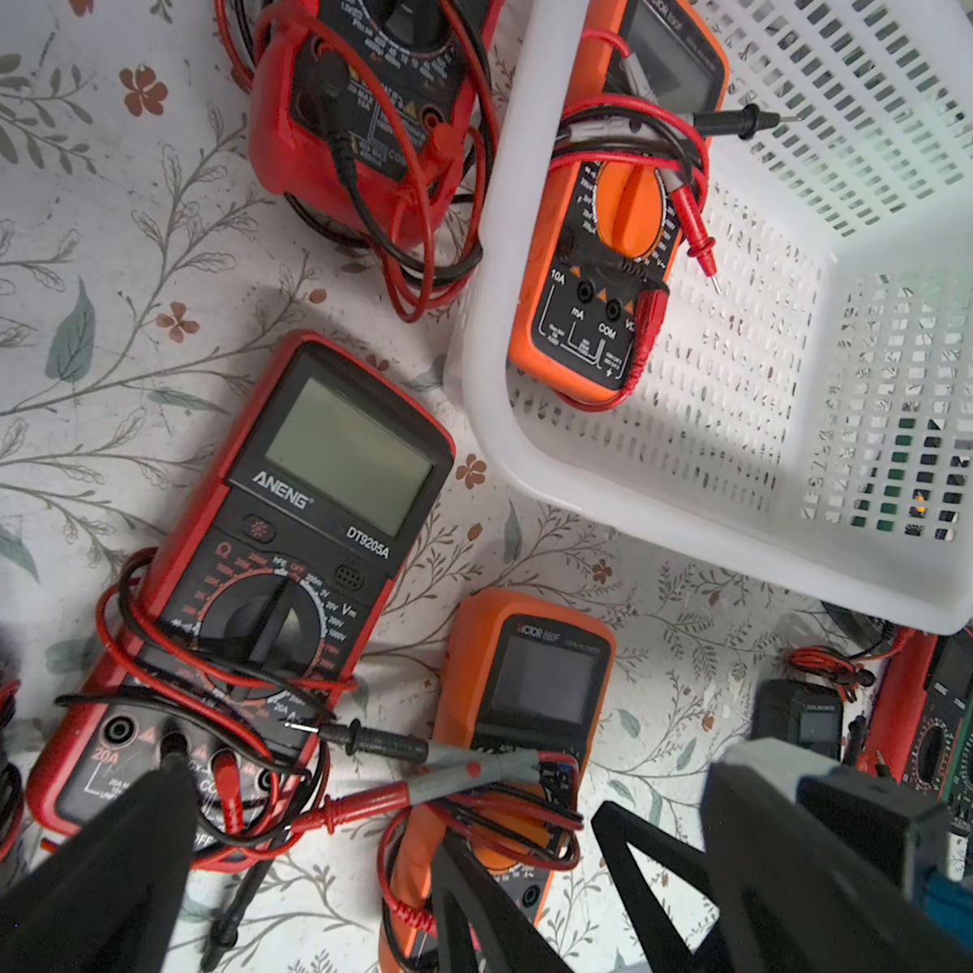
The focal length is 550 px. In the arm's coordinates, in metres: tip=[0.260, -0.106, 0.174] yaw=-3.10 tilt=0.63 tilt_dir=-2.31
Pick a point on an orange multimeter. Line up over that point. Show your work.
Orange multimeter: at (530, 653)
Where the gripper would land: (290, 614)
Offset right in the picture: about 0.109 m
Offset up in the picture: about -0.029 m
Picture right, in the arm's axes = (cos(yaw), sin(yaw)) = (cos(-3.10), sin(-3.10)) = (-0.999, -0.042)
Picture up, in the arm's axes = (-sin(yaw), cos(yaw)) = (0.042, -0.999)
Move = offset right * picture right + offset up * picture up = 0.109 * (-0.999, -0.042) + (-0.029) * (0.042, -0.999) = (-0.110, 0.024) m
Goal = tip + move = (0.260, -0.106) + (-0.110, 0.024) = (0.150, -0.082) m
Length of the move = sqrt((-0.110)^2 + 0.024^2) = 0.113 m
Lined up already (within 0.02 m)? 0.113 >= 0.02, so no
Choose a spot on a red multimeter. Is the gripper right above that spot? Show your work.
Red multimeter: at (271, 576)
Where the gripper would land: (290, 614)
Offset right in the picture: about -0.006 m
Offset up in the picture: about 0.014 m
Picture right, in the arm's axes = (cos(yaw), sin(yaw)) = (cos(-3.10), sin(-3.10)) = (-0.999, -0.042)
Picture up, in the arm's axes = (-sin(yaw), cos(yaw)) = (0.042, -0.999)
Move = offset right * picture right + offset up * picture up = -0.006 * (-0.999, -0.042) + 0.014 * (0.042, -0.999) = (0.007, -0.014) m
Goal = tip + move = (0.260, -0.106) + (0.007, -0.014) = (0.267, -0.120) m
Length of the move = sqrt(0.007^2 + (-0.014)^2) = 0.016 m
Lined up (within 0.02 m)? 0.016 < 0.02, so yes
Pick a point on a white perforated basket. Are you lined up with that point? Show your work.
White perforated basket: at (806, 451)
Where the gripper would land: (290, 614)
Offset right in the picture: about 0.353 m
Offset up in the picture: about 0.061 m
Picture right, in the arm's axes = (cos(yaw), sin(yaw)) = (cos(-3.10), sin(-3.10)) = (-0.999, -0.042)
Picture up, in the arm's axes = (-sin(yaw), cos(yaw)) = (0.042, -0.999)
Move = offset right * picture right + offset up * picture up = 0.353 * (-0.999, -0.042) + 0.061 * (0.042, -0.999) = (-0.350, -0.076) m
Goal = tip + move = (0.260, -0.106) + (-0.350, -0.076) = (-0.090, -0.182) m
Length of the move = sqrt((-0.350)^2 + (-0.076)^2) = 0.358 m
Lined up (within 0.02 m)? 0.358 >= 0.02, so no
